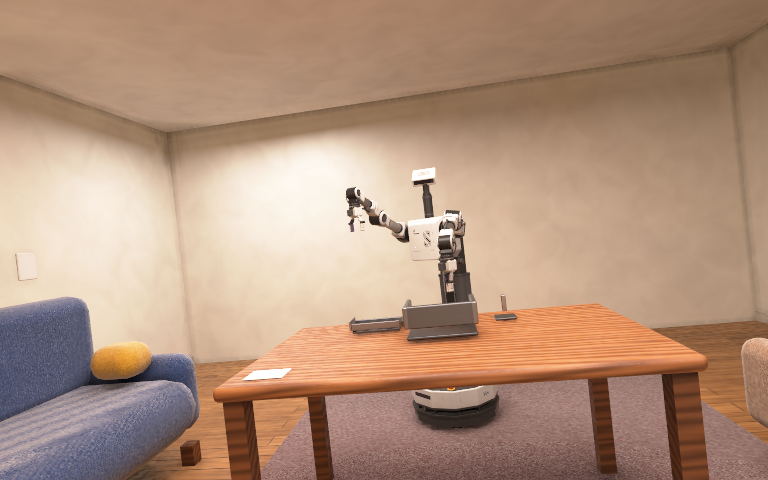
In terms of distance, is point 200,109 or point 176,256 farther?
point 176,256

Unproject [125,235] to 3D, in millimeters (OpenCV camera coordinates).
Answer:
(-2503, -44, 4451)

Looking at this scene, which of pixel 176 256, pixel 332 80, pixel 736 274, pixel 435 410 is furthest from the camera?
pixel 176 256

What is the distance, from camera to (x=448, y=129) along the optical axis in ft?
16.043

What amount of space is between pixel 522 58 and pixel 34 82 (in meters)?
4.022

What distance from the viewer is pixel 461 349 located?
5.382ft

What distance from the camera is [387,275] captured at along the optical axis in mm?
5013

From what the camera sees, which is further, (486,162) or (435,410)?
(486,162)

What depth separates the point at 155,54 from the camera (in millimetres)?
3281

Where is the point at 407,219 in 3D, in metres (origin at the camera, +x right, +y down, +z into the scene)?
(0.254, -0.222, 4.970)

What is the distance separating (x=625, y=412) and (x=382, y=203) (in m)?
3.032

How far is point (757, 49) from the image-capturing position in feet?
13.581

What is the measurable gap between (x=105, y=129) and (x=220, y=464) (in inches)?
130.64

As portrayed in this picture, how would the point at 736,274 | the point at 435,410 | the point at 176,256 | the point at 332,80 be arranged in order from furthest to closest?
the point at 176,256 → the point at 736,274 → the point at 332,80 → the point at 435,410

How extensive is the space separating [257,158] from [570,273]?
361.0 centimetres

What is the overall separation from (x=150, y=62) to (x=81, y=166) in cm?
127.3

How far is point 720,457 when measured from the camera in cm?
218.3

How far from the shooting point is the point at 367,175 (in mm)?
5017

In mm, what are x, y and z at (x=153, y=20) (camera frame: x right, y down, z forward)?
(-1411, -1344, 2815)

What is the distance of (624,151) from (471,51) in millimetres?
1995

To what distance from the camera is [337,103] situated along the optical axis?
4.929 metres

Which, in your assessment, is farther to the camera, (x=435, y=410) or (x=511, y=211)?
(x=511, y=211)

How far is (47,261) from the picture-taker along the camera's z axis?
3.555m
